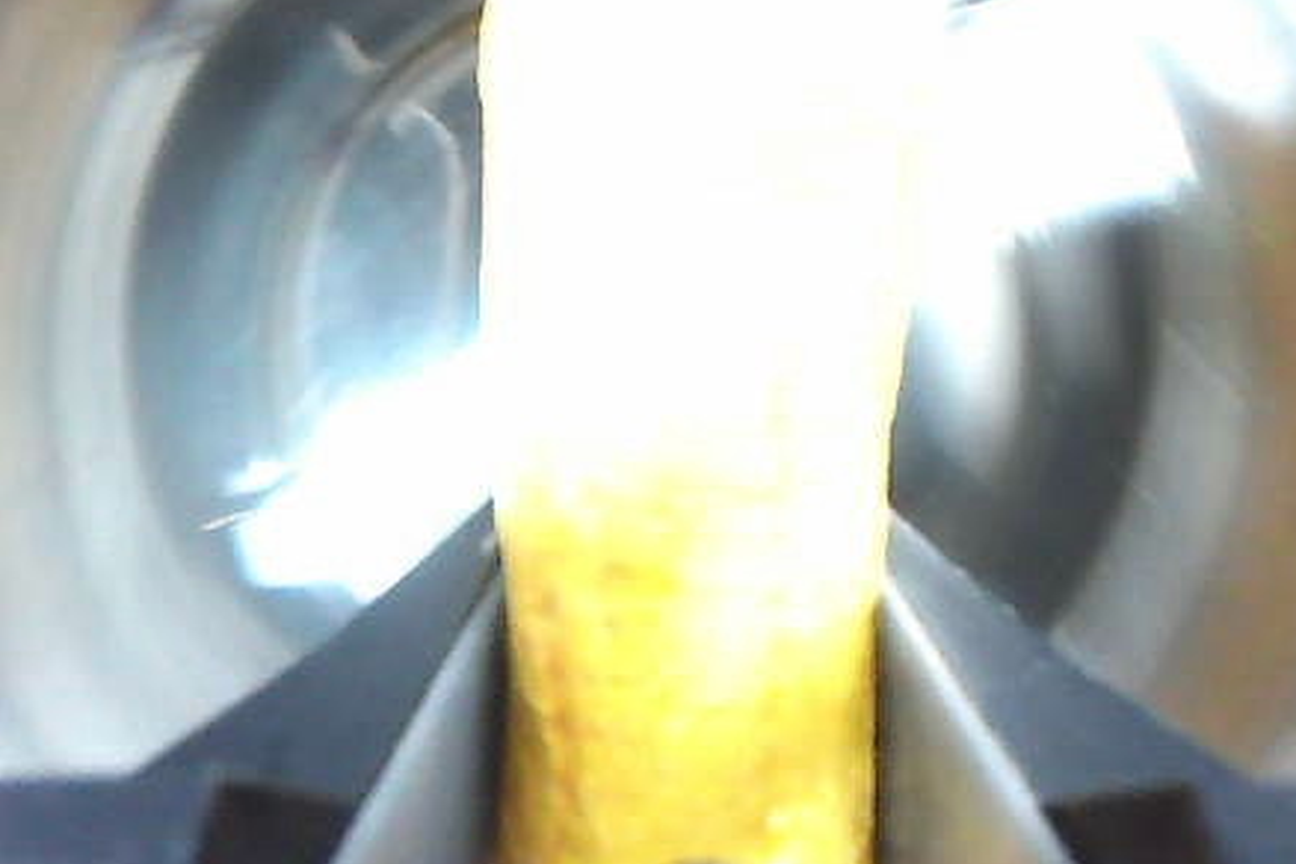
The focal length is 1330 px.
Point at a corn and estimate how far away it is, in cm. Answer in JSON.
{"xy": [705, 365], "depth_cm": 9.9}
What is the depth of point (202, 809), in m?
0.06
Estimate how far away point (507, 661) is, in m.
0.11
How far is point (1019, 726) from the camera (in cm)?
8.8
